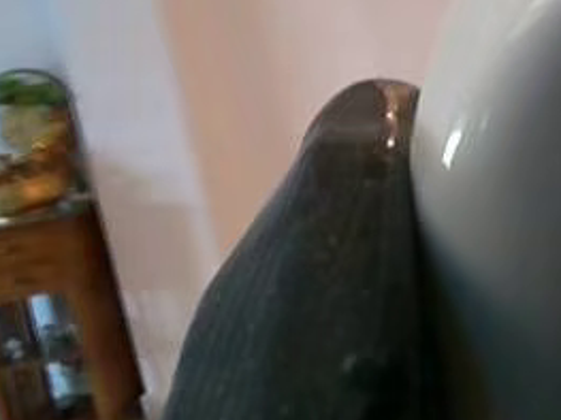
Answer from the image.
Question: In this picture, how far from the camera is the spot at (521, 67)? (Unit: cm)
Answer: 5.9

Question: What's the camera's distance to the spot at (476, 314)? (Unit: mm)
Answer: 67

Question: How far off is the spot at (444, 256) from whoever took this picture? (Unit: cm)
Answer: 6.6

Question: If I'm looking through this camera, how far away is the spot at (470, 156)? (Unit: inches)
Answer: 2.4

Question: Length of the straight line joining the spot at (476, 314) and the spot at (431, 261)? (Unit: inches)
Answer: 0.2

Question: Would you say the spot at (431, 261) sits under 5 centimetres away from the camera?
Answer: No

